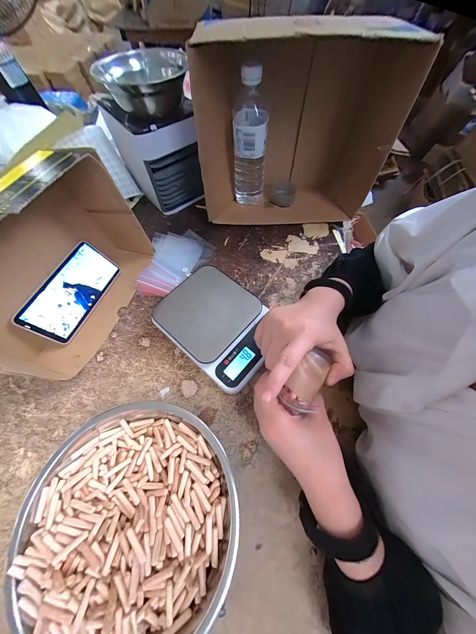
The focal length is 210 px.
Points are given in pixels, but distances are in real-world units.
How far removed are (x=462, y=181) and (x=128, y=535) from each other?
2167 millimetres

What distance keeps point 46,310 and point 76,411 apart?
161 mm

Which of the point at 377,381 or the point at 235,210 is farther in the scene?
the point at 235,210

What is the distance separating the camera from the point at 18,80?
1.719ft

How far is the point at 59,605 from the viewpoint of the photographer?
7.42 inches

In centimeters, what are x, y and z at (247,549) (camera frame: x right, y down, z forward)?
(1.1, 26.8, 24.7)

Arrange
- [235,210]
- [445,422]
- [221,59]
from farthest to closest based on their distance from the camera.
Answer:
[235,210]
[221,59]
[445,422]

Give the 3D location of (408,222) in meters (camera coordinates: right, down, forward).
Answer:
(0.214, -0.119, 0.270)

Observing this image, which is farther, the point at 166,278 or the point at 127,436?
the point at 166,278

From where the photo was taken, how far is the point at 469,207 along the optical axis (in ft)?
0.721

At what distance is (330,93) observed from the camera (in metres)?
0.328

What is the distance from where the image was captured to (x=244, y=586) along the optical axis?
0.232 m

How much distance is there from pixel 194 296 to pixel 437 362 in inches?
12.08

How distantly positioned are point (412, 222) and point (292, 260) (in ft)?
0.660

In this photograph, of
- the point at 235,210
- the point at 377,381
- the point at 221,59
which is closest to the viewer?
the point at 377,381

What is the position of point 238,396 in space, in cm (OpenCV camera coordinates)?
(0.1, 11.9, 32.2)

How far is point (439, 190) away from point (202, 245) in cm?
183.5

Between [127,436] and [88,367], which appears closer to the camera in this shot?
[127,436]

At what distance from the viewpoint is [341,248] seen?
17.81 inches

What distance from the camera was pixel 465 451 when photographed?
0.562 ft

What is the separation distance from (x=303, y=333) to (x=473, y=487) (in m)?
0.165

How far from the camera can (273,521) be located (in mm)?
259

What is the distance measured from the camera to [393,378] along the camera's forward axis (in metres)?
0.231
